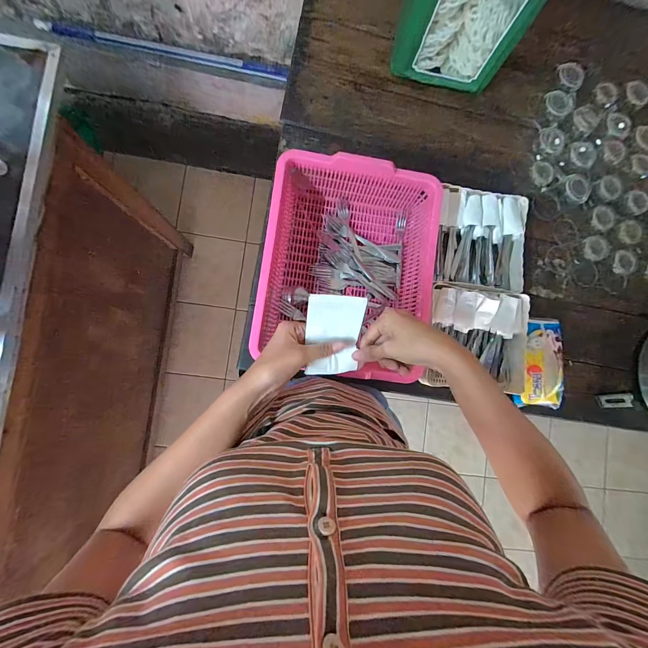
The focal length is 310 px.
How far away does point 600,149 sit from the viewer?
2.194ft

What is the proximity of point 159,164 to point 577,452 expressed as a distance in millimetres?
2228

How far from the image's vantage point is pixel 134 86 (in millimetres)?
1286

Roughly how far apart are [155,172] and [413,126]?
1102 millimetres

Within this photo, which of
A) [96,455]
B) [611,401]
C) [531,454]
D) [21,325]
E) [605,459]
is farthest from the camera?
[605,459]

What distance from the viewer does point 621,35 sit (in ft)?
2.920

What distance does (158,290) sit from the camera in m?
1.050

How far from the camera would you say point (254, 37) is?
1.115m

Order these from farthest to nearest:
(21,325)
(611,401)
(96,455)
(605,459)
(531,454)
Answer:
(605,459)
(96,455)
(611,401)
(21,325)
(531,454)

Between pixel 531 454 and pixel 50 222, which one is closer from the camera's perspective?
pixel 531 454

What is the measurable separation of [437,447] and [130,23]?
2039 mm

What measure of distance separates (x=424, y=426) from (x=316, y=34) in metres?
1.348

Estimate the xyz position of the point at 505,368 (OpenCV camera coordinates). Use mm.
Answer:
(390, 96, 670)

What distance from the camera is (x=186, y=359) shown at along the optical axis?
1.260 metres

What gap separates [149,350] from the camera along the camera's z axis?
1.040 meters

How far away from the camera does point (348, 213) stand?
653 mm

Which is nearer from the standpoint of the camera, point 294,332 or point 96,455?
point 294,332

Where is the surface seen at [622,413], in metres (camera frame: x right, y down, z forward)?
(0.636, 0.192, 0.663)

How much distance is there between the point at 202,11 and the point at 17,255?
1.064 metres

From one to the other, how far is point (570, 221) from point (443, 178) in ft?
0.995

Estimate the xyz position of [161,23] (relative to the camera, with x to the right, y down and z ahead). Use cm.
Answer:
(-58.2, -107.5, 111.4)

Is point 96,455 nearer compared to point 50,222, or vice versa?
point 50,222

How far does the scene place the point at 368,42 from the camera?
0.727 m
